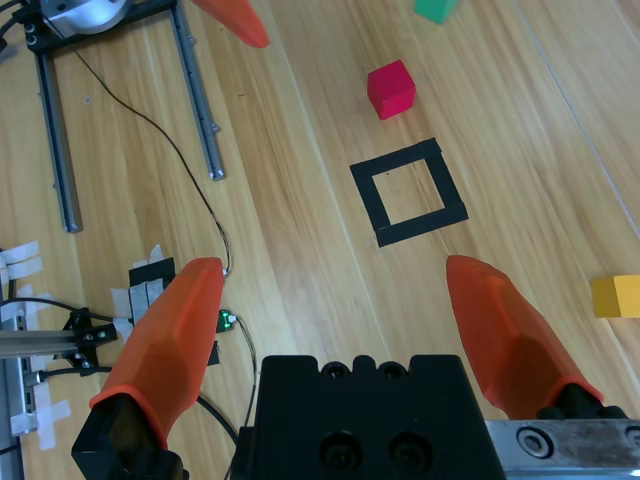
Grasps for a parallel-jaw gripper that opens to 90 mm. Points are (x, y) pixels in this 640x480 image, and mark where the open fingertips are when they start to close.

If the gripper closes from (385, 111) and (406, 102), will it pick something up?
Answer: No

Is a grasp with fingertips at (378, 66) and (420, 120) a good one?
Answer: Yes

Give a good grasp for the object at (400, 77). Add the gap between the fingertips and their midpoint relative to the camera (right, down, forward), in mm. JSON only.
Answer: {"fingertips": [[357, 92], [422, 106]], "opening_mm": 77, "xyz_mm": [81, -172, 452]}

